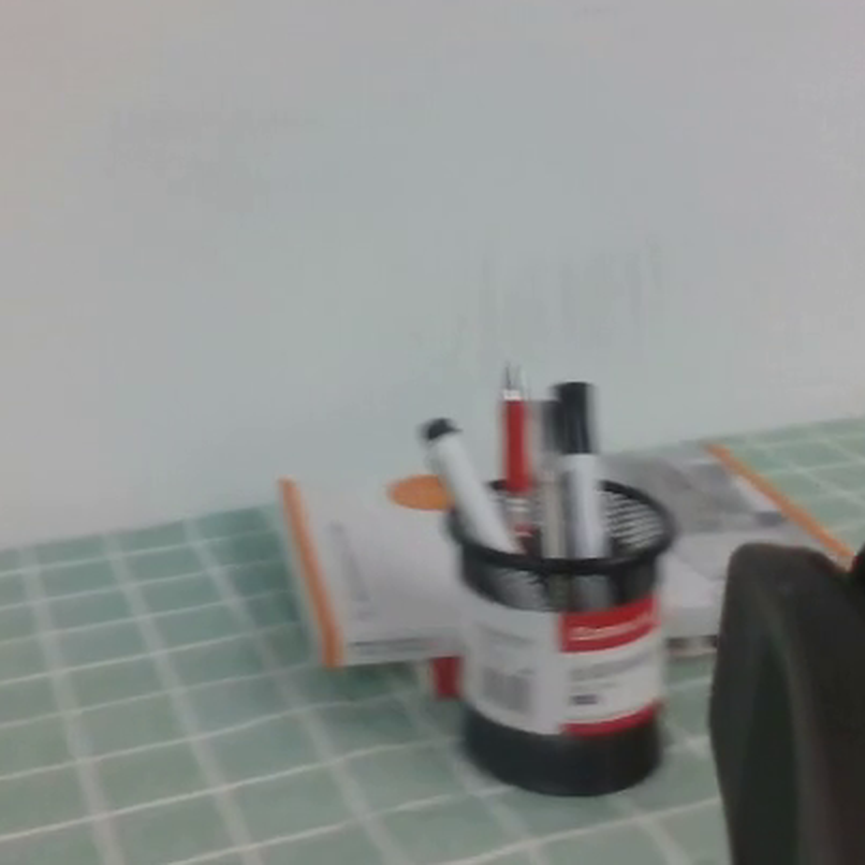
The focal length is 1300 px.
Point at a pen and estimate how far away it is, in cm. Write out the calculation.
Position in the image: (468, 486)
Endpoints: (433, 422), (495, 547)
Size in pixels = √((495 − 433)² + (547 − 422)²) = 140 px
Real size ≈ 5.8 cm
Depth = focal length × real size ÷ size in pixels = 1300 × 5.8 ÷ 140 = 53.9 cm
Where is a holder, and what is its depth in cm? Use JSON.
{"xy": [565, 662], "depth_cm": 49.6}
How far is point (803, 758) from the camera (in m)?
0.078
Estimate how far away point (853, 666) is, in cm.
8.9
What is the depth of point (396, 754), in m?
0.547
